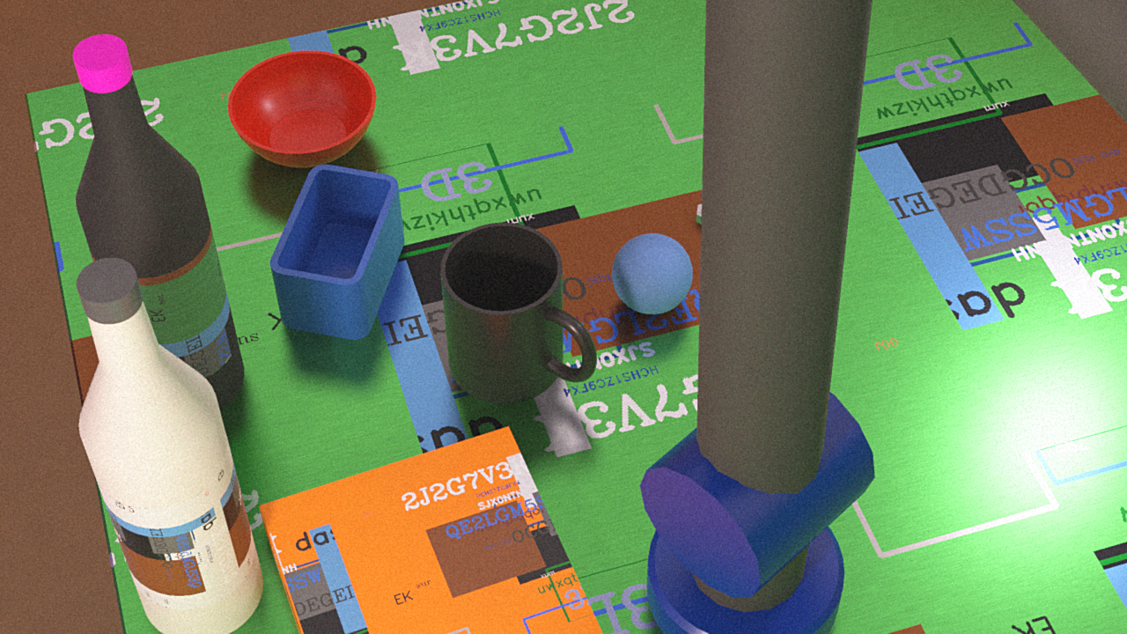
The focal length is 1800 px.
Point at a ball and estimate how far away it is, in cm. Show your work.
Pixel: (651, 274)
Edges: (624, 302), (680, 245)
Size in pixels = √((680 − 624)² + (302 − 245)²) = 80 px
Actual size ≈ 5.5 cm
Distance = focal length × actual size / size in pixels = 1800 × 5.5 / 80 = 123.8 cm
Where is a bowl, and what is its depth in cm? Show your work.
Pixel: (303, 107)
Edges: (228, 108), (374, 108)
Size in pixels = 374 − 228 = 146 px
Actual size ≈ 11.0 cm
Distance = focal length × actual size / size in pixels = 1800 × 11.0 / 146 = 135.6 cm
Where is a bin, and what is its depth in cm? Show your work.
Pixel: (337, 250)
Edges: (306, 330), (368, 172)
Size in pixels = √((368 − 306)² + (330 − 172)²) = 170 px
Actual size ≈ 12.2 cm
Distance = focal length × actual size / size in pixels = 1800 × 12.2 / 170 = 129.2 cm
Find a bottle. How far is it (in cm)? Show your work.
Pixel: (164, 467)
Edges: (91, 465), (223, 430)
Size in pixels = √((223 − 91)² + (465 − 430)²) = 137 px
Actual size ≈ 7.3 cm
Distance = focal length × actual size / size in pixels = 1800 × 7.3 / 137 = 95.9 cm
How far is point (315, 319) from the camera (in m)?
1.26
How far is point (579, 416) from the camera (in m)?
1.22
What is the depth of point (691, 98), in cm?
141.8
